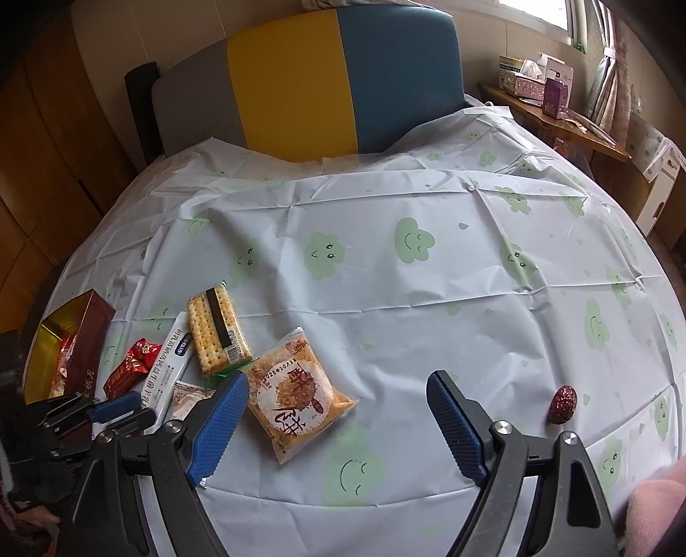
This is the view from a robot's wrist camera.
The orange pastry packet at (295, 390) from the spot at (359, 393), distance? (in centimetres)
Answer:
In the real scene, the orange pastry packet at (295, 390) and the spot at (359, 393) are separated by 5.0 centimetres, point to point.
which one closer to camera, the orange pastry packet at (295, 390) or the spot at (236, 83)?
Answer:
Between the orange pastry packet at (295, 390) and the spot at (236, 83), the one that comes first in depth is the orange pastry packet at (295, 390).
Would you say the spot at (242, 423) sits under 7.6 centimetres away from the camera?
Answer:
No.
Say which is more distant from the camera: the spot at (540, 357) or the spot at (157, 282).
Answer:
Between the spot at (540, 357) and the spot at (157, 282), the greater distance from the camera belongs to the spot at (157, 282).
